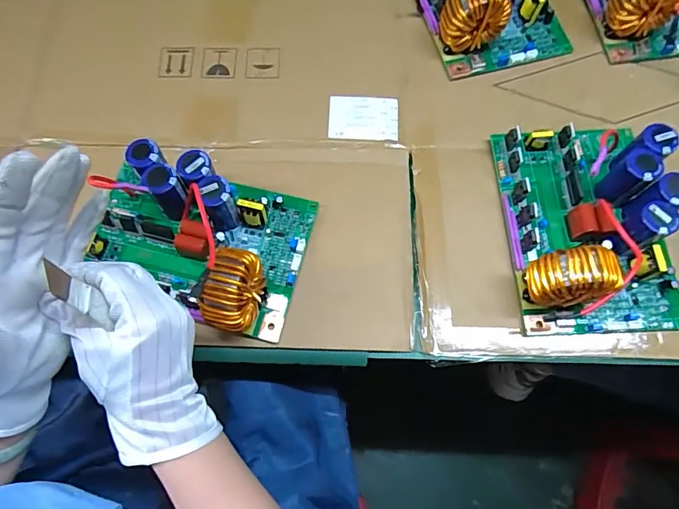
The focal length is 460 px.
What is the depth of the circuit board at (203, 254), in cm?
38.8
